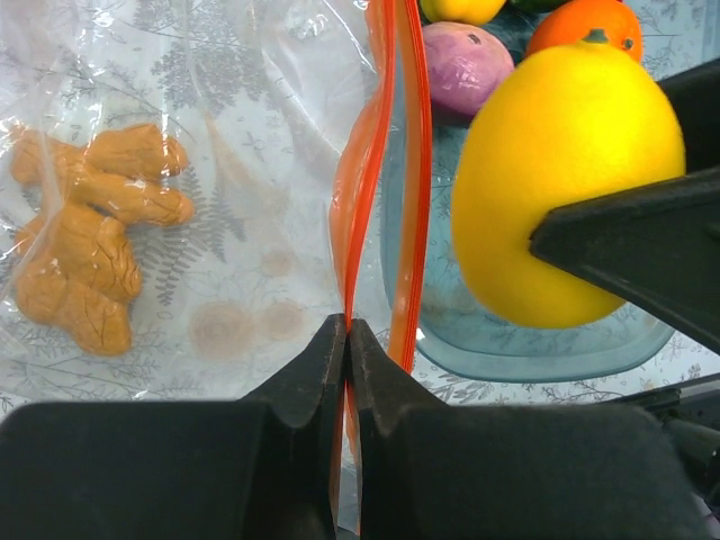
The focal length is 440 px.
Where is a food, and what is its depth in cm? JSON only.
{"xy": [578, 126], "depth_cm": 10.5}
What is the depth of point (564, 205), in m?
0.109
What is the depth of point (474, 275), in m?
0.138
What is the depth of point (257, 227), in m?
0.293
